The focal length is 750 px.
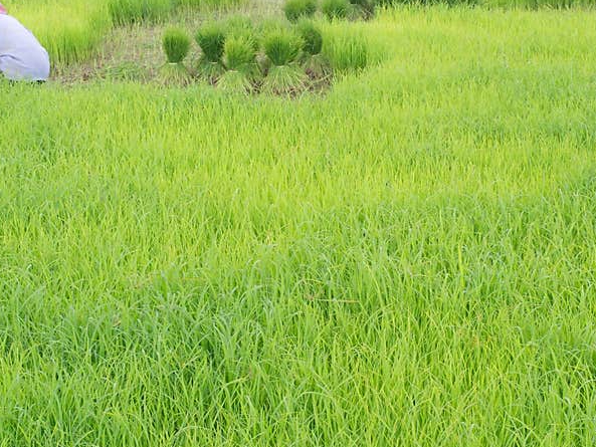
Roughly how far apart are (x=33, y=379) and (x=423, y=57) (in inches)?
166

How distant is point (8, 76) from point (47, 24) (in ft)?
4.63

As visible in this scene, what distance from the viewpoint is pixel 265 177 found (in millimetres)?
3480

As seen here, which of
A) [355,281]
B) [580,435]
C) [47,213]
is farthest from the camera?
[47,213]

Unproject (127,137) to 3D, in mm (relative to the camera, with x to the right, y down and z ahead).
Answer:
(-928, -468, 4133)

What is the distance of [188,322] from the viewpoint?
2413 mm

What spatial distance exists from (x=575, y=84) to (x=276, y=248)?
9.14ft

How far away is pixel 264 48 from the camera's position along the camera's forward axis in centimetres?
585

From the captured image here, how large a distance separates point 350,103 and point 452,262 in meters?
2.19

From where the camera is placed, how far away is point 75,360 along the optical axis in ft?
7.45

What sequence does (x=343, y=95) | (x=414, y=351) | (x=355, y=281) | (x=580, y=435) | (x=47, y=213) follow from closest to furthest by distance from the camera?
(x=580, y=435) < (x=414, y=351) < (x=355, y=281) < (x=47, y=213) < (x=343, y=95)

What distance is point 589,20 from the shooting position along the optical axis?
22.0 ft

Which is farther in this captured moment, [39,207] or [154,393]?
[39,207]

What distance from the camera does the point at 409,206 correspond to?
3.15 meters

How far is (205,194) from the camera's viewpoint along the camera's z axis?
3319mm

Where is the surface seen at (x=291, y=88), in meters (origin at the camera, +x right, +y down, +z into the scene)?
(-0.04, -1.00, 5.67)

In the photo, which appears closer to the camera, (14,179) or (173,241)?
(173,241)

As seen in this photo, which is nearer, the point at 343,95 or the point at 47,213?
the point at 47,213

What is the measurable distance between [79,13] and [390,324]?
6010 mm

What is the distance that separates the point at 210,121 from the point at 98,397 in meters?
2.70

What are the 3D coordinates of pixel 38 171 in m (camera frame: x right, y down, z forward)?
(-1.26, -0.25, 3.68)

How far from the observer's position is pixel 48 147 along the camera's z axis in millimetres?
4015

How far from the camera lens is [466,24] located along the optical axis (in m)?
6.69
